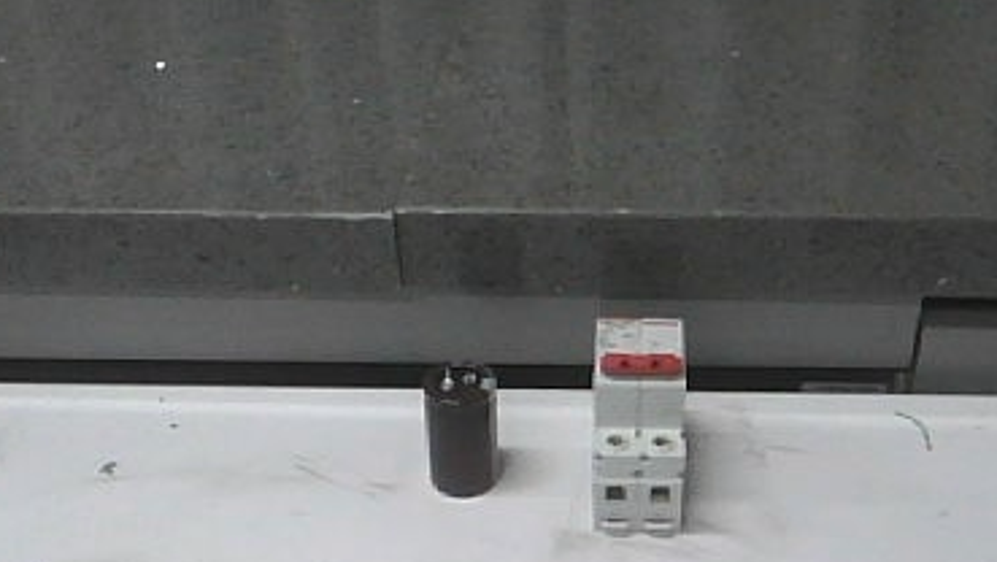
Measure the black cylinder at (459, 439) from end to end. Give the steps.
True size ≈ 5.6 cm
Edge pixels: (459, 366), (459, 495)
Apparent size = 495 - 366 = 129 px
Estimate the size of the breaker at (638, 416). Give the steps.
True size ≈ 8.3 cm
Edge pixels: (638, 320), (638, 530)
Apparent size = 530 - 320 = 210 px
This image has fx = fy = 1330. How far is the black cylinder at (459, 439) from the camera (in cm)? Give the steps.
Depth = focal length * true size / apparent size = 1330 * 5.6 / 129 = 57.7 cm
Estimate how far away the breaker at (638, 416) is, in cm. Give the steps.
Depth = focal length * true size / apparent size = 1330 * 8.3 / 210 = 52.6 cm
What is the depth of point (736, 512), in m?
0.540
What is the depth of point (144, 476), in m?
0.571
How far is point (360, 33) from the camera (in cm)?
70.5
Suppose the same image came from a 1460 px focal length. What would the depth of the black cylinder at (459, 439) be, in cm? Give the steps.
Depth = focal length * true size / apparent size = 1460 * 5.6 / 129 = 63.4 cm
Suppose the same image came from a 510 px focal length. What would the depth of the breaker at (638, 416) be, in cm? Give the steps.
Depth = focal length * true size / apparent size = 510 * 8.3 / 210 = 20.2 cm
